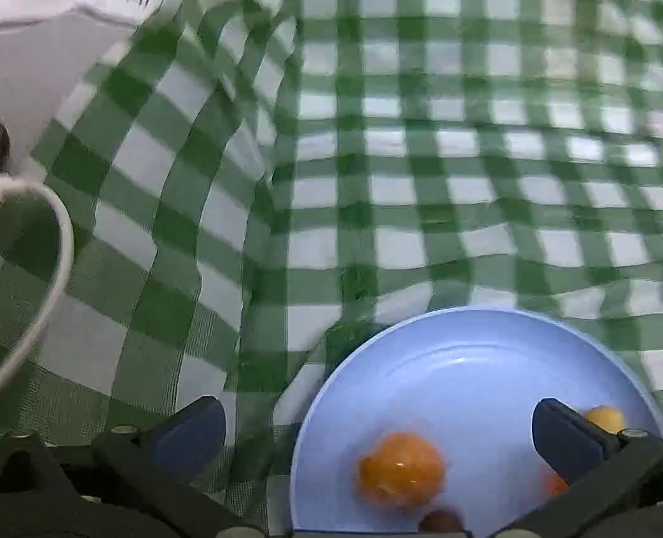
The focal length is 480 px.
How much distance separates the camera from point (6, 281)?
15.0 centimetres

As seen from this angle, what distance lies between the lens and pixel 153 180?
23.9cm

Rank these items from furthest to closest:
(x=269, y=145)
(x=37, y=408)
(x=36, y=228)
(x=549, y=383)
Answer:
1. (x=269, y=145)
2. (x=549, y=383)
3. (x=36, y=228)
4. (x=37, y=408)

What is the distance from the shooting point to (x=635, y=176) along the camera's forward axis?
36.1cm

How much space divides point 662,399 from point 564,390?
2.98 inches

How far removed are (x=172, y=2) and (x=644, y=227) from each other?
1.244 ft

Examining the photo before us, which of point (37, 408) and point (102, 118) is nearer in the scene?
point (37, 408)

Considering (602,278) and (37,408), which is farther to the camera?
(602,278)

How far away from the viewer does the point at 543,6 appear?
0.390 metres

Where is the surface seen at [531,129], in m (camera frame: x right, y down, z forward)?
(0.185, -0.134, 0.403)

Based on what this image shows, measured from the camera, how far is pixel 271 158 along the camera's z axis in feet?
1.213

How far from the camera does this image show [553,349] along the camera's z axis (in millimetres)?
247

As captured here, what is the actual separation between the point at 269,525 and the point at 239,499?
0.062 ft

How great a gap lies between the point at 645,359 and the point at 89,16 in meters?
0.425

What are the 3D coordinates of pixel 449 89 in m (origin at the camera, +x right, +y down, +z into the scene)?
(0.112, -0.177, 0.430)

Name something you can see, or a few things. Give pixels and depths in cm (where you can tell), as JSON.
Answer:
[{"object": "white cable", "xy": [65, 250]}, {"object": "light-blue plate", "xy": [460, 366], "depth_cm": 25.1}, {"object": "dark date", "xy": [441, 521], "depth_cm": 19.6}, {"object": "wrapped orange fruit", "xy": [401, 470], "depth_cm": 19.4}]

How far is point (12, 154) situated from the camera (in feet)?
0.556

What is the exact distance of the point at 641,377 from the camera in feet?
0.806
